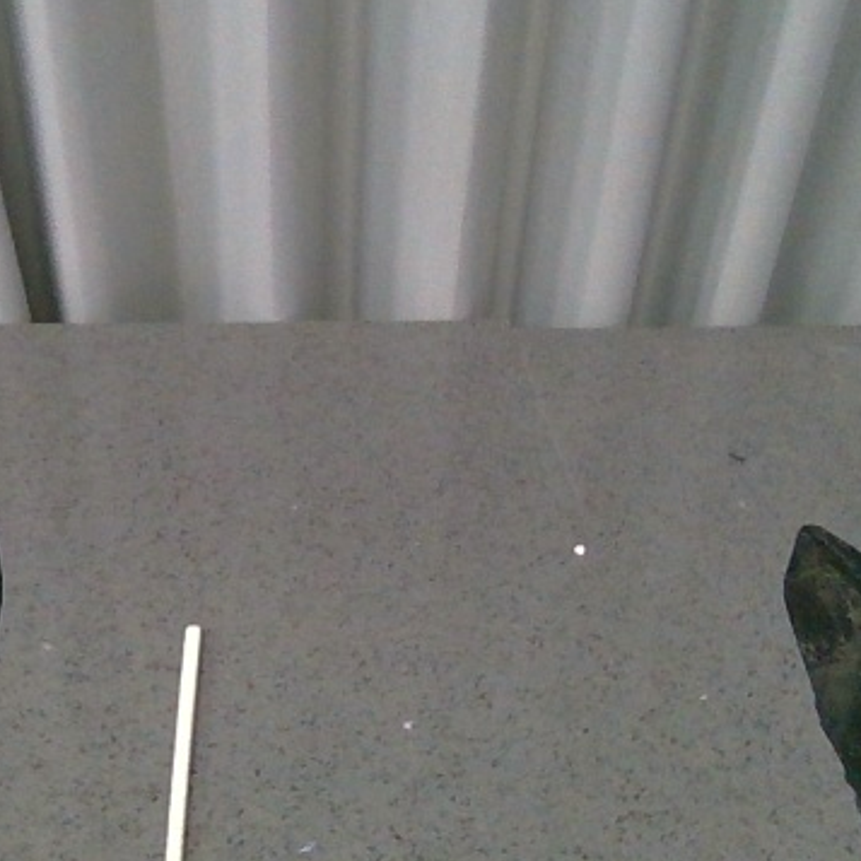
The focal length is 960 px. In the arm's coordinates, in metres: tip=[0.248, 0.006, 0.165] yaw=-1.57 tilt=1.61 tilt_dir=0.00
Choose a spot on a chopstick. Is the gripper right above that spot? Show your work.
Chopstick: at (179, 770)
Going straight down, the gripper lands: below the picture
Gap right in the picture ≈ -0.063 m
Gap up in the picture ≈ 0.180 m
Picture right, in the arm's axes = (cos(yaw), sin(yaw)) = (cos(-1.57), sin(-1.57)) = (0.001, -1.000)
Picture up, in the arm's axes = (-sin(yaw), cos(yaw)) = (1.000, 0.001)
Move = gap right · picture right + gap up · picture up = -0.063 · (0.001, -1.000) + 0.180 · (1.000, 0.001) = (0.180, 0.063) m
New position = tip + move = (0.248, 0.006) + (0.180, 0.063) = (0.428, 0.069) m
Length of the move = √(0.180² + 0.063²) = 0.191 m
Lined up (within 0.02 m)? 0.191 ≥ 0.02, so no
